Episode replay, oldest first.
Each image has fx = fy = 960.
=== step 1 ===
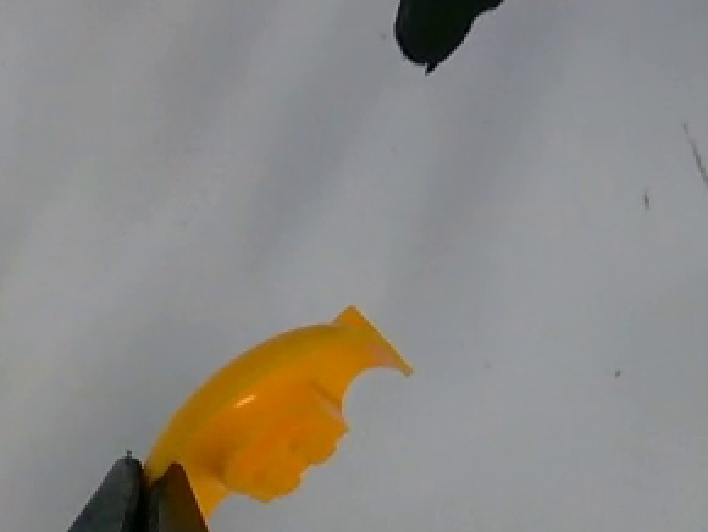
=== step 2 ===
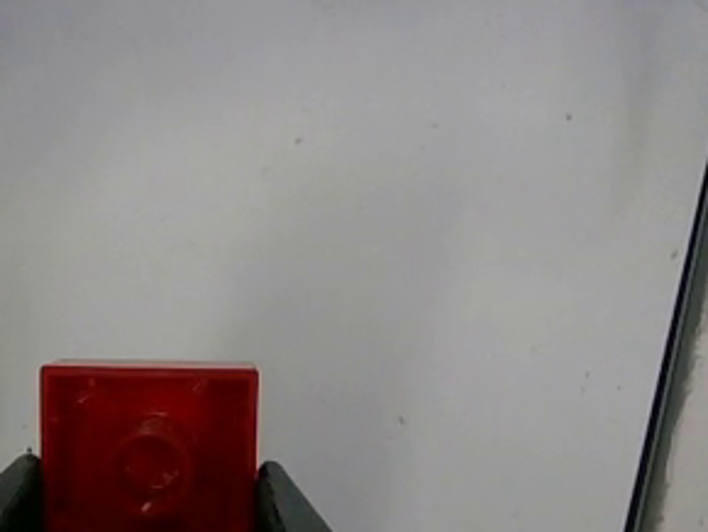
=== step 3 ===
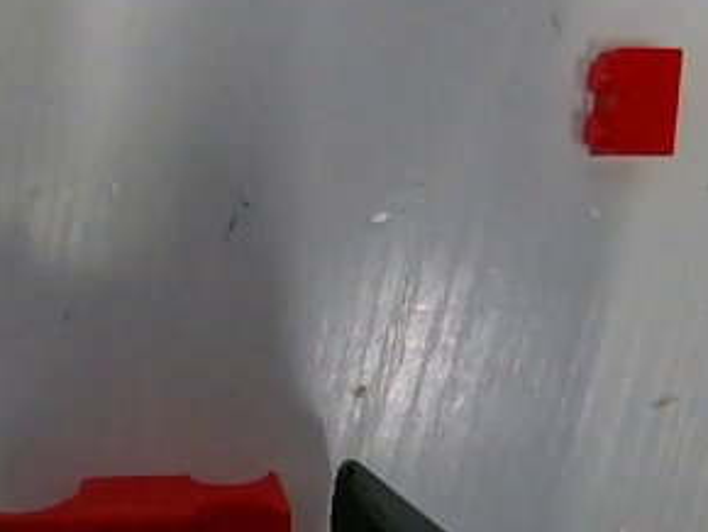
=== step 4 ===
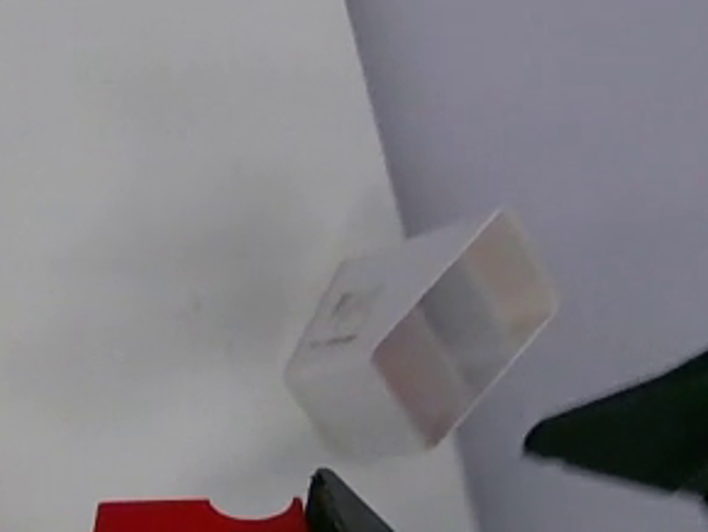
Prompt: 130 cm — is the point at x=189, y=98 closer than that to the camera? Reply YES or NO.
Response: YES

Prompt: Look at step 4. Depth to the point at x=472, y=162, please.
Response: Estimated at 86.4 cm.

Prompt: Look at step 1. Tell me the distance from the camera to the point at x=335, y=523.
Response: Roughly 37.8 cm from the viewpoint.

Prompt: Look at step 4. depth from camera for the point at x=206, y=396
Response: Approximately 59.1 cm.

